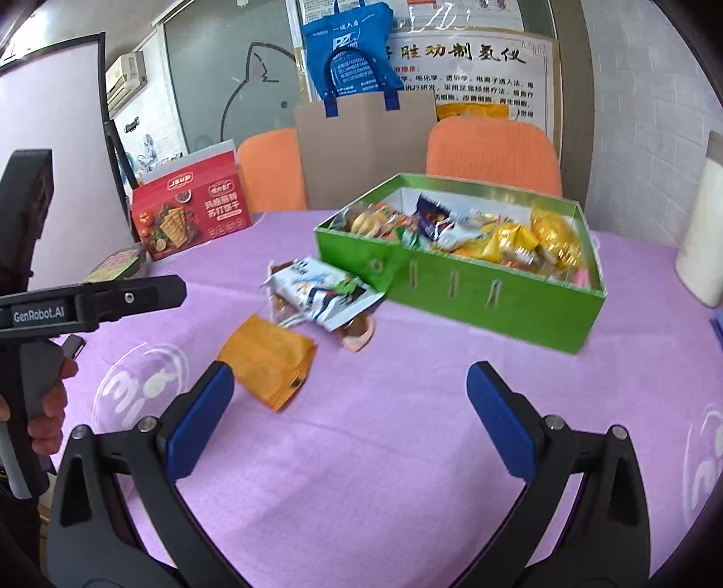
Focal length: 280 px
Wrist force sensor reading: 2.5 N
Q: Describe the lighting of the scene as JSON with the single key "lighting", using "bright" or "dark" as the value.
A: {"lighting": "bright"}
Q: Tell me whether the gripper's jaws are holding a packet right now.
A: No, they're empty.
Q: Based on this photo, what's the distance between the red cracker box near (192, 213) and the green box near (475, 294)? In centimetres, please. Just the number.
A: 48
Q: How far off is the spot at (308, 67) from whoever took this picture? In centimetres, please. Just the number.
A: 68
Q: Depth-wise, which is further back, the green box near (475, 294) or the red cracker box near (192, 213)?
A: red cracker box
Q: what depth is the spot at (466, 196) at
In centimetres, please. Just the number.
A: 36
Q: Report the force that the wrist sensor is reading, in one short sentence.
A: The wrist force sensor reads 2.5 N.
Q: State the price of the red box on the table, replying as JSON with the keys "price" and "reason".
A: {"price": null, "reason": "The photo can't show what the box costs."}
